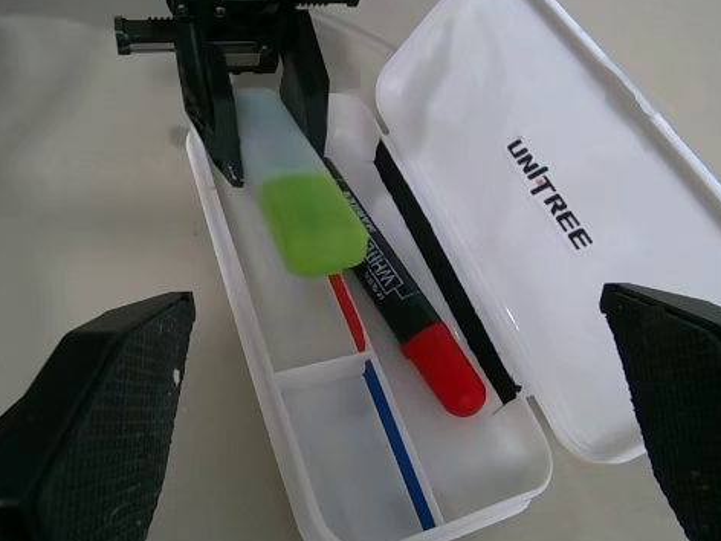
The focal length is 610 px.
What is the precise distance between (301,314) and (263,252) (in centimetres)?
2.9

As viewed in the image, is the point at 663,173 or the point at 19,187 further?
the point at 19,187

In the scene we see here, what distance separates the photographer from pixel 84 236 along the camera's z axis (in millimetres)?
219

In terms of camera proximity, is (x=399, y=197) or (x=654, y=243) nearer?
(x=654, y=243)

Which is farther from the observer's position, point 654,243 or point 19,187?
point 19,187

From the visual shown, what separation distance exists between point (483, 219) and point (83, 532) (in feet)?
0.623

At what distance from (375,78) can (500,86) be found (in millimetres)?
99

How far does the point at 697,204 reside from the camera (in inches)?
6.90

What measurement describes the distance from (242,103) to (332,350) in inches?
4.14

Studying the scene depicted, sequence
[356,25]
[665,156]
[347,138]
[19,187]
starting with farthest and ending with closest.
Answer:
[356,25]
[347,138]
[19,187]
[665,156]

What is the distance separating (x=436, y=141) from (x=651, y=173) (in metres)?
0.089

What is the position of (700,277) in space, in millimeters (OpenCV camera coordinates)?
(98, 2, 173)

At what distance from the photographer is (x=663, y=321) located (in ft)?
0.281

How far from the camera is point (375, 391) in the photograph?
202mm

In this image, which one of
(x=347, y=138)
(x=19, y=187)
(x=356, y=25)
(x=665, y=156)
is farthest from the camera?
(x=356, y=25)

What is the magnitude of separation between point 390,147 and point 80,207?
127 mm

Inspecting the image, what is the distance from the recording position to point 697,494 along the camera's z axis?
0.077 m

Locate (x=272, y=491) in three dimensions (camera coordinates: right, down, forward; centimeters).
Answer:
(-2.7, 6.7, 18.2)

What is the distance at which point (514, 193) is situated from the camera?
222mm

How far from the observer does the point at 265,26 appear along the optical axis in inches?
9.79

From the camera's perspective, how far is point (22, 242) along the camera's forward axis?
21.2 cm

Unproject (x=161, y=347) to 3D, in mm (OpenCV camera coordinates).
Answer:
(-29, 11, 86)

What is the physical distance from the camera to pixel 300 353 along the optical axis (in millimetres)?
204
